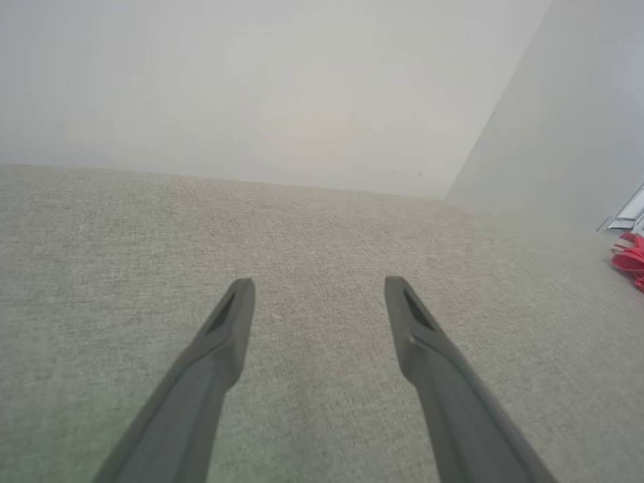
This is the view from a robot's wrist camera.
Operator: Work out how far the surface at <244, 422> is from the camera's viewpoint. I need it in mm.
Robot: Estimated at 125 mm.
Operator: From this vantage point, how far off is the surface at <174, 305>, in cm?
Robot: About 15.7 cm.
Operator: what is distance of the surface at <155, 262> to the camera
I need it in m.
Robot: It's roughly 0.174 m from the lens.
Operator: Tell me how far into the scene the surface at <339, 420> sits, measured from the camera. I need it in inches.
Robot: Around 5.2 in.
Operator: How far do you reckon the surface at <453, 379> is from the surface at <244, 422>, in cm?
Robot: Roughly 9.1 cm in a straight line.
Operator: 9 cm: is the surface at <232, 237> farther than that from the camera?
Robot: yes
